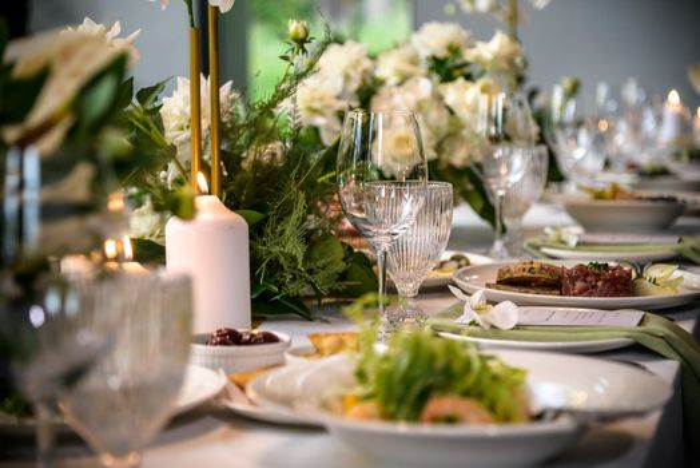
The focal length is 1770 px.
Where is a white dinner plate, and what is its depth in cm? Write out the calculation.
Location: (545, 345)
Opposite edges: (440, 334), (632, 344)
Apparent size = √((632 − 440)² + (344 − 334)²) = 192 px
True size ≈ 17.5 cm
Depth = focal length × true size ÷ apparent size = 1770 × 17.5 ÷ 192 = 161.3 cm
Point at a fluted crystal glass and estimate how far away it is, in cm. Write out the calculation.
Location: (420, 252)
Opposite edges: (396, 325), (442, 182)
Apparent size = √((442 − 396)² + (325 − 182)²) = 150 px
True size ≈ 15.2 cm
Depth = focal length × true size ÷ apparent size = 1770 × 15.2 ÷ 150 = 179.4 cm
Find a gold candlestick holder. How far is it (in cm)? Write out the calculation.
Location: (214, 98)
Opposite edges: (210, 4), (217, 195)
Apparent size = √((217 − 210)² + (195 − 4)²) = 191 px
True size ≈ 19.4 cm
Depth = focal length × true size ÷ apparent size = 1770 × 19.4 ÷ 191 = 179.8 cm
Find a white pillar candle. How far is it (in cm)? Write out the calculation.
Location: (213, 264)
Opposite edges: (199, 195), (227, 326)
Apparent size = √((227 − 199)² + (326 − 195)²) = 134 px
True size ≈ 12.8 cm
Depth = focal length × true size ÷ apparent size = 1770 × 12.8 ÷ 134 = 169.1 cm
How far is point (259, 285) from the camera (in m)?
1.851
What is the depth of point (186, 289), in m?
1.256
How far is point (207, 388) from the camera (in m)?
1.436
